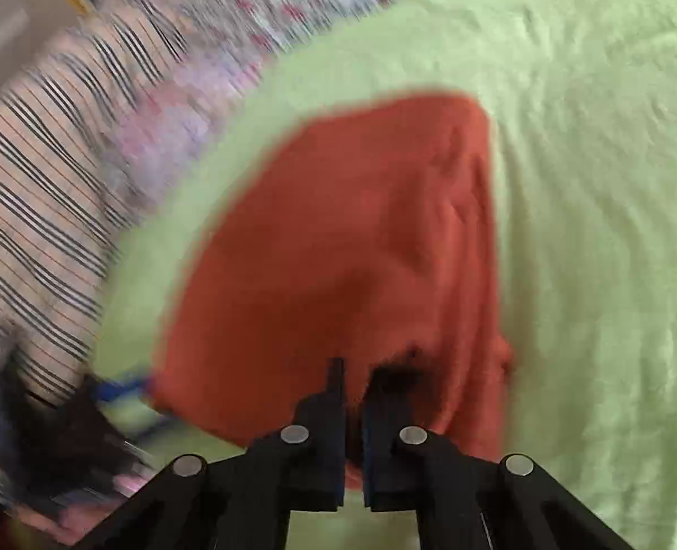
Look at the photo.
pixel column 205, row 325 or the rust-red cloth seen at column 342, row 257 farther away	pixel column 205, row 325
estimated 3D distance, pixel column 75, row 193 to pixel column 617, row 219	77.9 cm
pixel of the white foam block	can't see any white foam block
